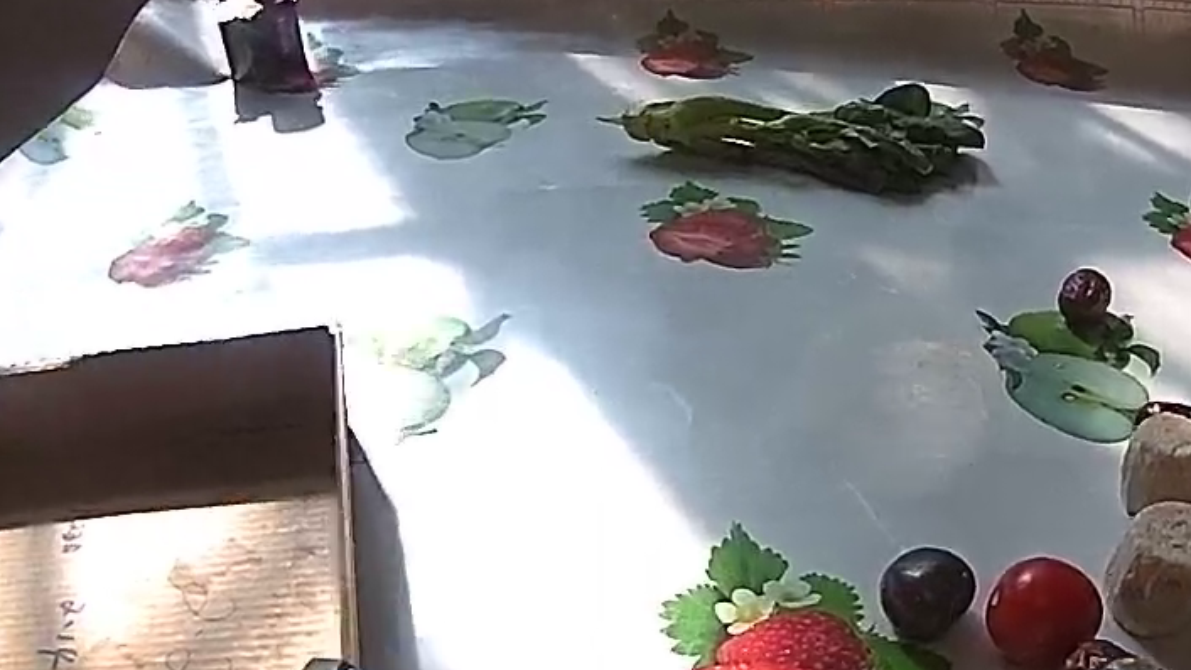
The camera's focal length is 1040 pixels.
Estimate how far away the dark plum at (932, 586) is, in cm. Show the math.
True size ≈ 2.8 cm
Edge pixels: (890, 629), (961, 557)
Size in pixels = √((961 - 890)² + (629 - 557)²) = 101 px
Distance from the camera = focal length × true size / size in pixels = 1040 × 2.8 / 101 = 28.8 cm
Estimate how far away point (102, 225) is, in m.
0.472
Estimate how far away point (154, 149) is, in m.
0.551
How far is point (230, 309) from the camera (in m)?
0.408
